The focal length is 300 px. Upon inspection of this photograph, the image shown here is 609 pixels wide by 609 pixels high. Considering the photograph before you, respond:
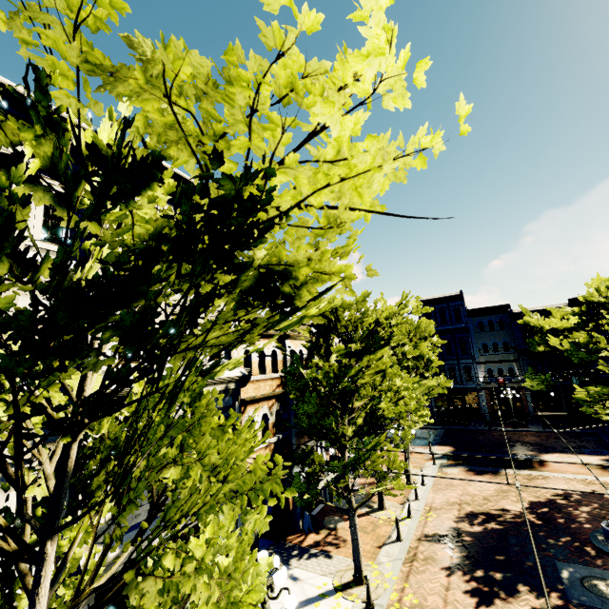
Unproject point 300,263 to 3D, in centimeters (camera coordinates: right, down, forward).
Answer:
(-5, -45, 328)

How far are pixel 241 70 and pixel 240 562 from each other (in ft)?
19.0

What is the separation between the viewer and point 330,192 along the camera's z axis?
2.71 metres

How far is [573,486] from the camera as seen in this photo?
54.0 ft

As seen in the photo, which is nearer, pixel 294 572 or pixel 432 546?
pixel 294 572

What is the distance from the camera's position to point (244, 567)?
4.29 meters

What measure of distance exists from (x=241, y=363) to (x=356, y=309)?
10220 mm

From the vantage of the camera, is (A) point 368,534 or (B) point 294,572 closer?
(B) point 294,572

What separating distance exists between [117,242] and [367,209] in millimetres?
2173

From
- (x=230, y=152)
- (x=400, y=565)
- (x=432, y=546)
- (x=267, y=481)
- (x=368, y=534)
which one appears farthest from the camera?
(x=368, y=534)

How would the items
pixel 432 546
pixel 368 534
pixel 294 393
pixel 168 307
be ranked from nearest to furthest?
pixel 168 307 → pixel 294 393 → pixel 432 546 → pixel 368 534

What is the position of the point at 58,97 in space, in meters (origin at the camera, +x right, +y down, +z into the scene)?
(-1.69, -1.42, 2.09)

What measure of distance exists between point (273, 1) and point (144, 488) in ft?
18.7

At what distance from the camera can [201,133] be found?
2.30 meters

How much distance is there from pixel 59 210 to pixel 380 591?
13.3m

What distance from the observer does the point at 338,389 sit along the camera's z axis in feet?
33.7

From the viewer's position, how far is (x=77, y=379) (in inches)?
242

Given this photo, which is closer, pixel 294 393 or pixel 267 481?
pixel 267 481

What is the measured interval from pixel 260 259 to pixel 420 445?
28.1 metres

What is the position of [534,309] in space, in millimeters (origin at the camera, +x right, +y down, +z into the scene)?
(23914, 545, 31688)

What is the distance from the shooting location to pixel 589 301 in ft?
59.3

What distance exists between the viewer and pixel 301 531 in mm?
13992

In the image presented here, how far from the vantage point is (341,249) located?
414 centimetres
